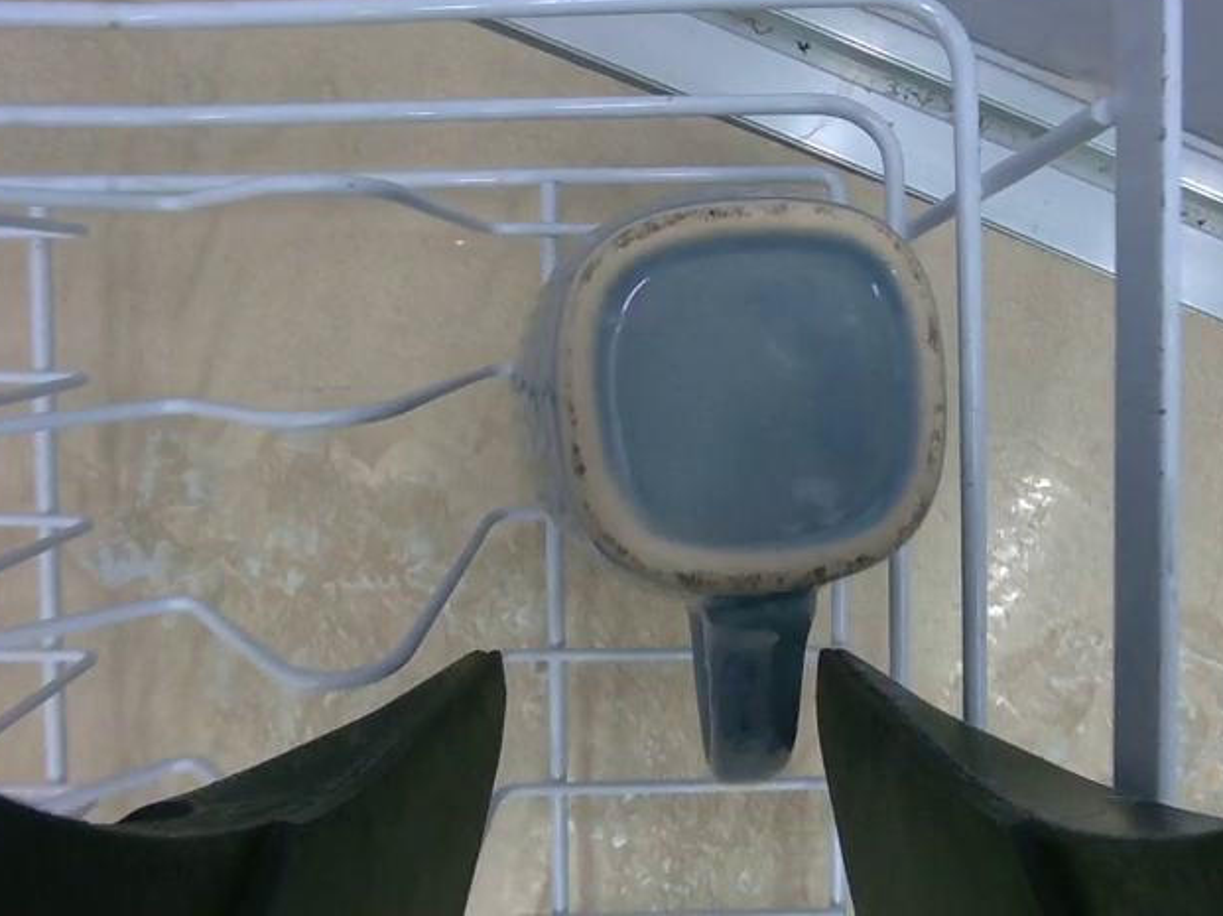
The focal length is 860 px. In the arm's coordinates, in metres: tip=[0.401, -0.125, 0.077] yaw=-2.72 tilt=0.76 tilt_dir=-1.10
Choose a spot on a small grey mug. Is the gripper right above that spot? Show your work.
Small grey mug: at (741, 394)
Spot straight below the gripper: (665, 609)
Gap right in the image ≈ 0.013 m
Gap up in the image ≈ 0.042 m
Image right, in the arm's axes = (cos(yaw), sin(yaw)) = (cos(-2.72), sin(-2.72)) = (-0.912, -0.409)
Image up, in the arm's axes = (-sin(yaw), cos(yaw)) = (0.409, -0.912)
Move = gap right · image right + gap up · image up = 0.013 · (-0.912, -0.409) + 0.042 · (0.409, -0.912) = (0.005, -0.044) m
Goal = tip + move = (0.401, -0.125) + (0.005, -0.044) = (0.406, -0.169) m
Distance to move = √(0.005² + (-0.044)²) = 0.044 m
Lined up (within 0.02 m)? 0.044 ≥ 0.02, so no
